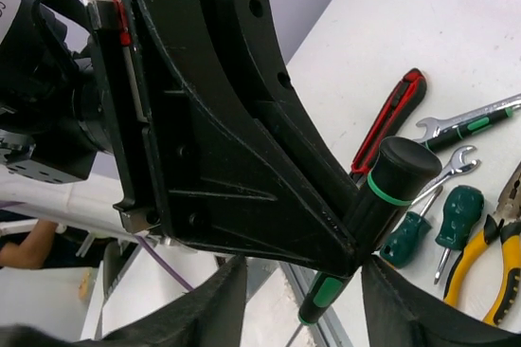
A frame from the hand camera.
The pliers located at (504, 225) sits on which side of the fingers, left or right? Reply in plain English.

For alignment with the pliers located at (504, 225), the direction of travel is right.

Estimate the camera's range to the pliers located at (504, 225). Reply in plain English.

The distance from the camera to the pliers located at (504, 225) is 32.1 centimeters.

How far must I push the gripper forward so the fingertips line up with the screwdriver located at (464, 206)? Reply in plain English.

The axial distance from the jaws to the screwdriver located at (464, 206) is 13.9 centimeters.

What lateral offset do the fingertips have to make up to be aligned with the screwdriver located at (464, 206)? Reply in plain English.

Measured sideways from the fingers, the position of the screwdriver located at (464, 206) is 14.4 centimeters to the right.

